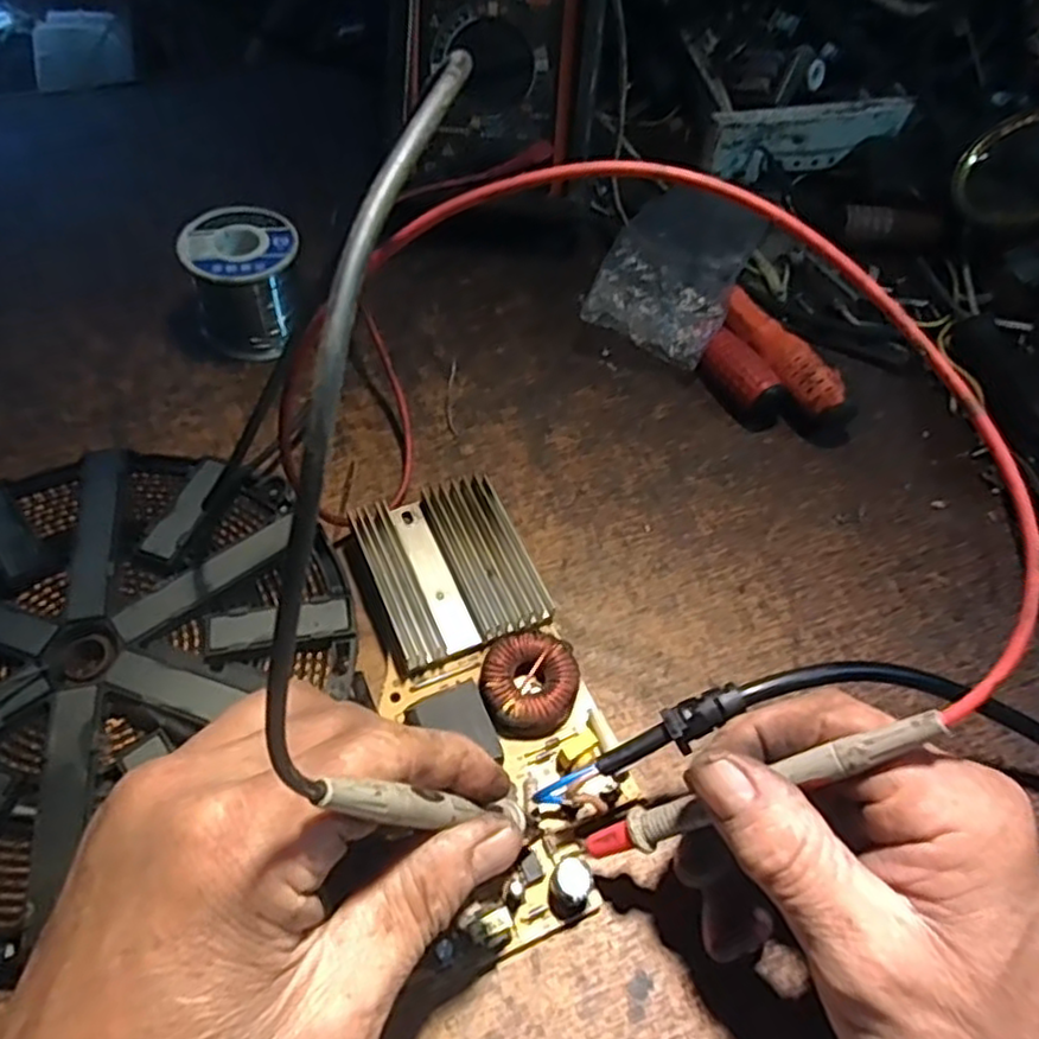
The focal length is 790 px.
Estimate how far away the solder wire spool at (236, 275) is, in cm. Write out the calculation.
Edge pixels: (238, 206), (239, 360)
Physical size ≈ 7.2 cm
Apparent size = √((239 − 238)² + (360 − 206)²) = 154 px
Distance from the camera = focal length × physical size ÷ apparent size = 790 × 7.2 ÷ 154 = 36.9 cm
